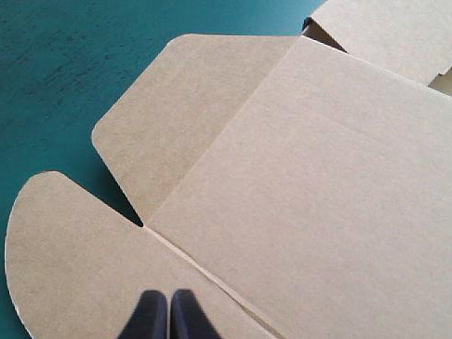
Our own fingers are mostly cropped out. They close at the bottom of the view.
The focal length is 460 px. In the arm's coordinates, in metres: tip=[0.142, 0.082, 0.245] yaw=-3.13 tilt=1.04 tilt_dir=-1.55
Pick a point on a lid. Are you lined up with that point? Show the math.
Lid: pixel (309, 206)
Going straight down, the gripper lands: below the image
Gap right in the image ≈ 0.093 m
Gap up in the image ≈ 0.132 m
Image right, in the arm's axes = (cos(yaw), sin(yaw)) = (cos(-3.13), sin(-3.13)) = (-1.000, -0.012)
Image up, in the arm's axes = (-sin(yaw), cos(yaw)) = (0.012, -1.000)
Move = gap right × image right + gap up × image up = 0.093 × (-1.000, -0.012) + 0.132 × (0.012, -1.000) = (-0.091, -0.133) m
Target = tip + move = (0.142, 0.082) + (-0.091, -0.133) = (0.051, -0.051) m
Distance to move = √((-0.091)² + (-0.133)²) = 0.161 m
Lined up (within 0.02 m)? 0.161 ≥ 0.02, so no
